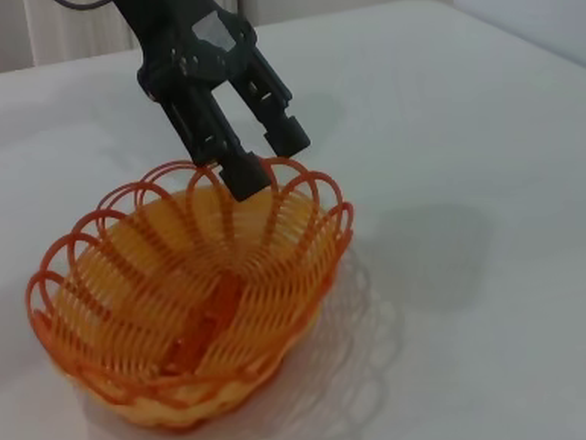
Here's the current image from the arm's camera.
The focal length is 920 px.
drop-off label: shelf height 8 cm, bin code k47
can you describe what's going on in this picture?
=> a black two-fingered gripper is reaching in over an orange woven basket with a looped rim. the basket sits on a plain white surface and casts a soft shadow beside it.
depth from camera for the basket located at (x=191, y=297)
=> 420mm
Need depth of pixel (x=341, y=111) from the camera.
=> 619mm
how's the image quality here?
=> it's a bit soft and blurry, with fairly dull, even lighting.
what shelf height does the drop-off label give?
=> 8 cm
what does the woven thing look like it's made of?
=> probably plastic strands
